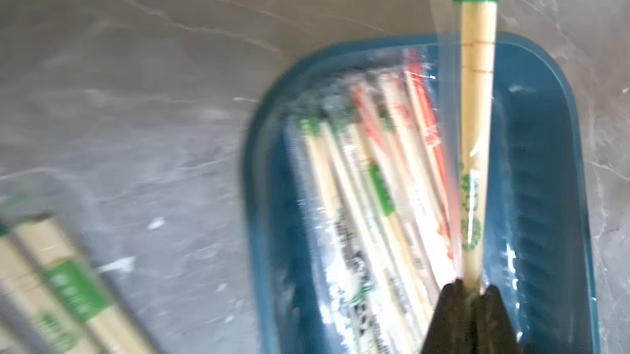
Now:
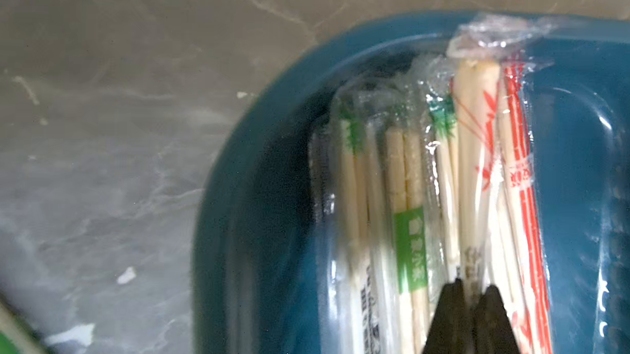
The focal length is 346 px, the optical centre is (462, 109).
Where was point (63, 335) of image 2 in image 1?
[111, 264]
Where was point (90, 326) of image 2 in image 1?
[130, 259]
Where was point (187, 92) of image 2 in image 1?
[201, 97]
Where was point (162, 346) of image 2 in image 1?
[180, 274]
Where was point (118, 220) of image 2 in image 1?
[152, 184]
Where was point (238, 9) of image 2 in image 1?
[237, 43]
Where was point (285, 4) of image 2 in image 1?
[268, 39]
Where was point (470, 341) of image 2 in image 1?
on the gripper
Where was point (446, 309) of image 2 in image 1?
on the gripper
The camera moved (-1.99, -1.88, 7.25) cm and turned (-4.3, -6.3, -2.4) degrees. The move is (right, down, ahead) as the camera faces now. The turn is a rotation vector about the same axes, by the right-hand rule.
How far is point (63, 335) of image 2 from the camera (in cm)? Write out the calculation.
In image 1: (111, 264)
Lens distortion: small, but non-square pixels can throw off triangulation
Depth: about 11.0 cm
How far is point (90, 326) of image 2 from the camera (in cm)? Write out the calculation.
In image 1: (130, 259)
Lens distortion: small, but non-square pixels can throw off triangulation
Depth: about 11.2 cm
